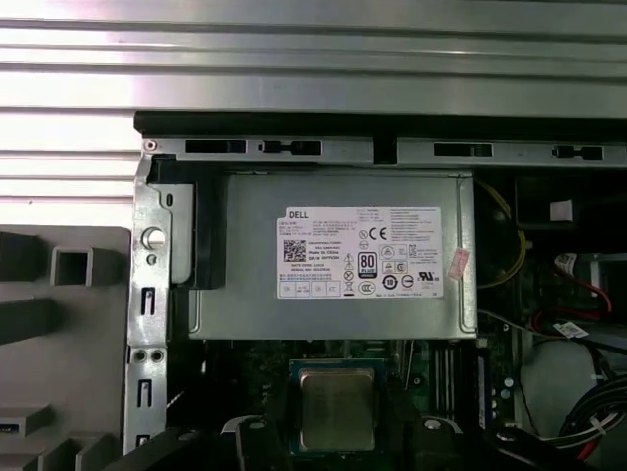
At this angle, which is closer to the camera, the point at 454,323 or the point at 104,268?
the point at 454,323

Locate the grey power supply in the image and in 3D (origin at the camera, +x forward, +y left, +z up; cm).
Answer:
(345, 256), at (18.4, -1.5, -1.0)

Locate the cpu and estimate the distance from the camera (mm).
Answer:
(337, 407), 149 mm

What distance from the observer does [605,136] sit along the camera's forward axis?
0.593 feet

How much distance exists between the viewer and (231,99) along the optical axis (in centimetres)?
35.3

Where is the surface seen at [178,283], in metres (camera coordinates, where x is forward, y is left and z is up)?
(0.169, 0.058, -0.021)

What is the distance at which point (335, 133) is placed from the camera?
7.00 inches

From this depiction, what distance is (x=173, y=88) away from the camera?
1.154 feet

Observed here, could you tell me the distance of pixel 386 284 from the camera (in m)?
0.184

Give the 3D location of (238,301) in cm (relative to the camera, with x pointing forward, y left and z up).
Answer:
(18.1, 3.5, -3.0)

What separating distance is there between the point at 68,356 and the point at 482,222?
1.210 ft

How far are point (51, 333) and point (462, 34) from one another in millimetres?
449

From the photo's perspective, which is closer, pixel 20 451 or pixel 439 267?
pixel 439 267

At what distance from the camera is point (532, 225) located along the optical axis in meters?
0.190

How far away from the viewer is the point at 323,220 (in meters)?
0.185

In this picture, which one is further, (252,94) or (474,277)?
(252,94)

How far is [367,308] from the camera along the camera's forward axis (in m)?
0.183

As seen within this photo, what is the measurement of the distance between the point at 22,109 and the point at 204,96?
6.31 inches

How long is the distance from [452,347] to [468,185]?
17.6 centimetres
